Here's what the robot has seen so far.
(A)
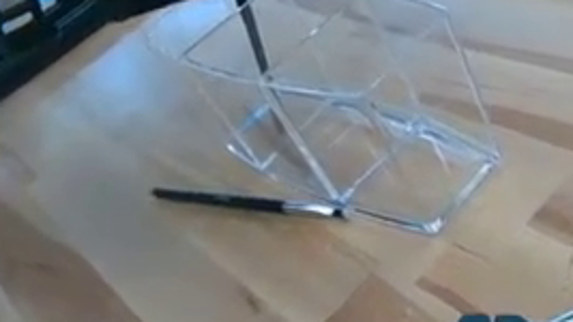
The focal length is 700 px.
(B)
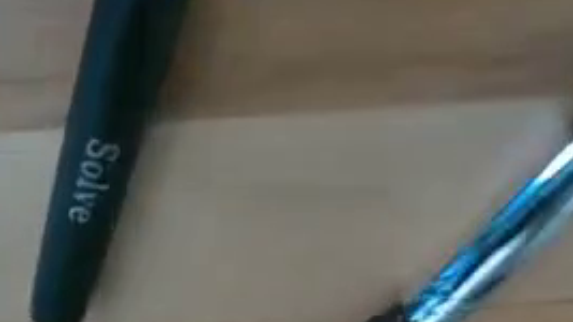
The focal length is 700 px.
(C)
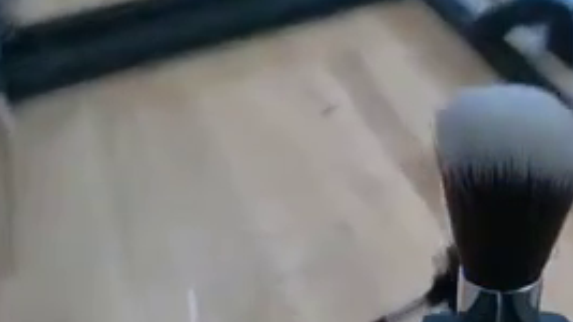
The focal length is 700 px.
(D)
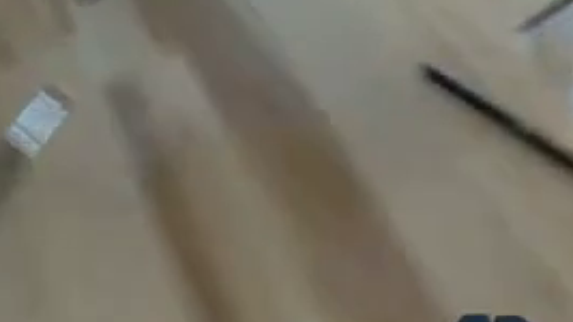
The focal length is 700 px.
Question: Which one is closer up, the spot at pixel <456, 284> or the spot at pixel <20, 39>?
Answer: The spot at pixel <456, 284> is closest.

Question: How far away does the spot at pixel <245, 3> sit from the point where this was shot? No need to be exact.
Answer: The depth is 384mm.

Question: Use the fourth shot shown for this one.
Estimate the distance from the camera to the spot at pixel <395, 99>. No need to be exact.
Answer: About 322mm from the camera.

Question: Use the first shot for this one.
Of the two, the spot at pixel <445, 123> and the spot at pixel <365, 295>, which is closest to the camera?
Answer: The spot at pixel <365, 295> is closest.

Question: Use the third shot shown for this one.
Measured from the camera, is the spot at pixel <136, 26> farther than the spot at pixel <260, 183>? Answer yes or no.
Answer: Yes.

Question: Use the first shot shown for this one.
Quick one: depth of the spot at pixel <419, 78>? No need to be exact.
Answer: Looks like 387mm.

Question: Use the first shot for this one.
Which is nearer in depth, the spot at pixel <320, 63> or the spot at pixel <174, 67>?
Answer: The spot at pixel <320, 63> is in front.

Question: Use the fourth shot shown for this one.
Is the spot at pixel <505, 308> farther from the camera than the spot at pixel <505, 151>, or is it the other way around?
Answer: The spot at pixel <505, 151> is farther.

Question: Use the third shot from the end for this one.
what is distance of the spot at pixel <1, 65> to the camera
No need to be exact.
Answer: About 129mm.

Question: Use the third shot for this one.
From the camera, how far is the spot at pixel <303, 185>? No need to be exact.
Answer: The depth is 409mm.

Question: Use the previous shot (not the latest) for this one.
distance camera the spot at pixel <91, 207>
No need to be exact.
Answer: Roughly 428mm from the viewpoint.

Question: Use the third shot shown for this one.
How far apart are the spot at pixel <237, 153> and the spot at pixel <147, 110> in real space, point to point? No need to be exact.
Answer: Around 85mm, point to point.

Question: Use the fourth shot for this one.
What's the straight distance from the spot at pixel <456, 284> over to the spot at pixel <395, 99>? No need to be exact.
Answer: 98mm or so.

